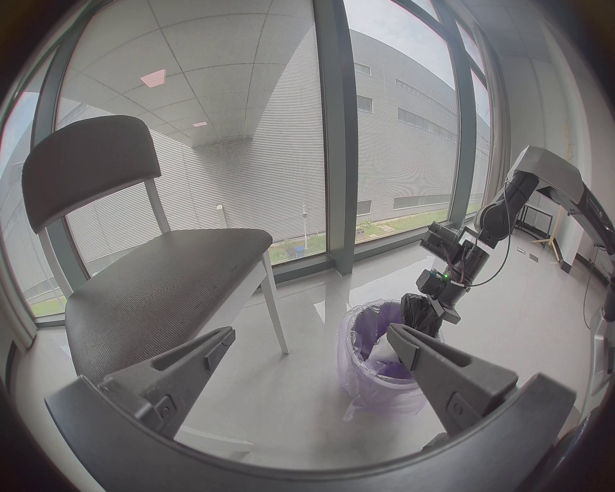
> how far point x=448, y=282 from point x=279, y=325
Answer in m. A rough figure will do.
0.42 meters
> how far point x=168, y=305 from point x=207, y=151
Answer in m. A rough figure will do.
0.65 meters
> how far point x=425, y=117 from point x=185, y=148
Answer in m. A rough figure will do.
1.45 meters
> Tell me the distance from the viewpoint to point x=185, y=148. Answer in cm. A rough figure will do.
50 centimeters
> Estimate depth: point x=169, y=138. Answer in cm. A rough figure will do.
46 centimeters
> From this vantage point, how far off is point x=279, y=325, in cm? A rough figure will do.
43 centimeters
